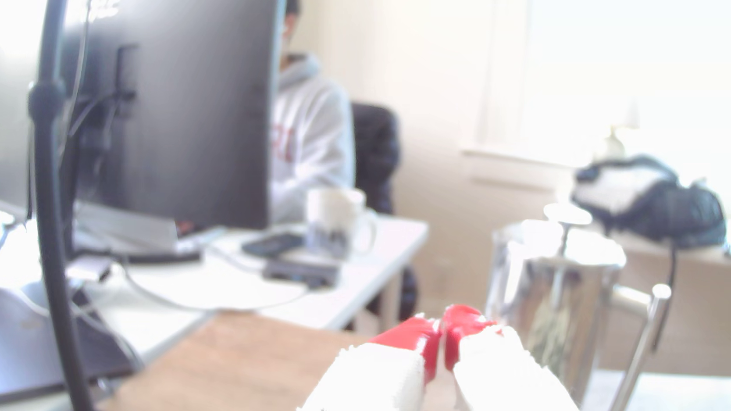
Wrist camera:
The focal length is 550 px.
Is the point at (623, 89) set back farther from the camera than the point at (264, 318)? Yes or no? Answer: Yes.
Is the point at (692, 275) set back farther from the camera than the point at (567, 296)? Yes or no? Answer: Yes.
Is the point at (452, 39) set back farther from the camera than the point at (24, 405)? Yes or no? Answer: Yes.
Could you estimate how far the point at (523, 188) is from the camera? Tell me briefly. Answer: Looks like 1.58 m.
